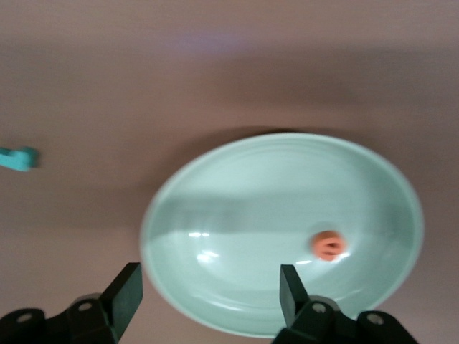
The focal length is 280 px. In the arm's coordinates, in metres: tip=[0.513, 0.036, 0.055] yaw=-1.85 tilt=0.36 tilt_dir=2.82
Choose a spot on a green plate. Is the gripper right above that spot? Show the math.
Green plate: pixel (237, 216)
Going straight down, the gripper lands at: (217, 219)
Error right in the image ~ 0.015 m
Error up in the image ~ 0.002 m
Image right, in the arm's axes = (cos(yaw), sin(yaw)) = (cos(-1.85), sin(-1.85)) = (-0.276, -0.961)
Image up, in the arm's axes = (-sin(yaw), cos(yaw)) = (0.961, -0.276)
Move = error right * image right + error up * image up = 0.015 * (-0.276, -0.961) + 0.002 * (0.961, -0.276) = (-0.002, -0.015) m
New position = tip + move = (0.513, 0.036) + (-0.002, -0.015) = (0.511, 0.021) m
Length of the move = sqrt((-0.002)**2 + (-0.015)**2) = 0.015 m
Lined up (within 0.02 m)? 0.015 < 0.02, so yes
